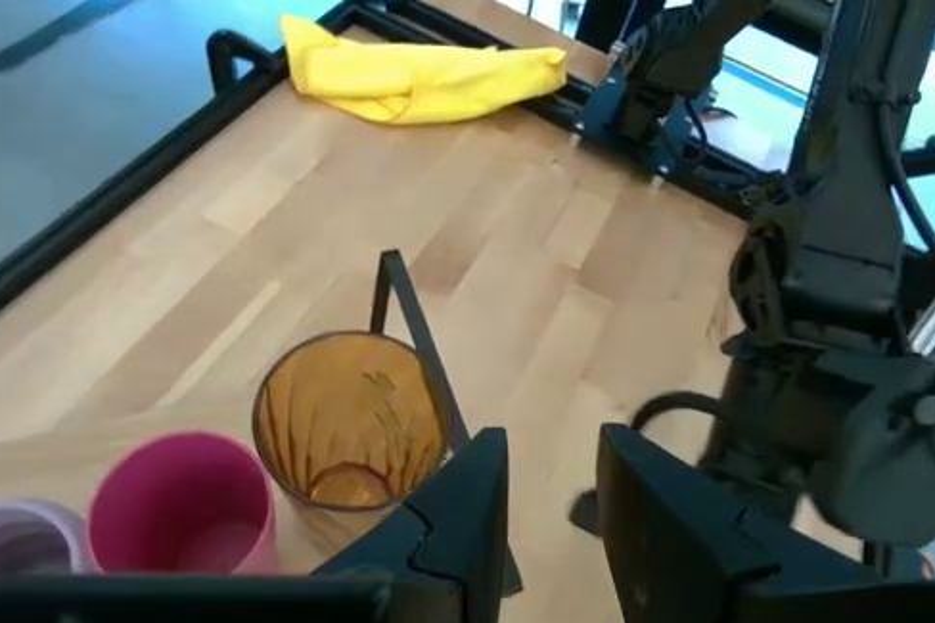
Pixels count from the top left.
**Does nudging the ribbed lilac ceramic mug seen at x=6, y=537 on its left side, as the camera sees it, move it farther or closer, relative to the amber tumbler seen at x=347, y=418?**
closer

**In the camera image, which side of the red cup seen at x=181, y=518, left or right, is the one nearer the gripper?**
right

**Taking error as where the robot ended minus where it should be, in image x increasing rightward: if it should be at the ribbed lilac ceramic mug seen at x=6, y=537 but ended at the amber tumbler seen at x=347, y=418, is the error negative or positive?**
positive

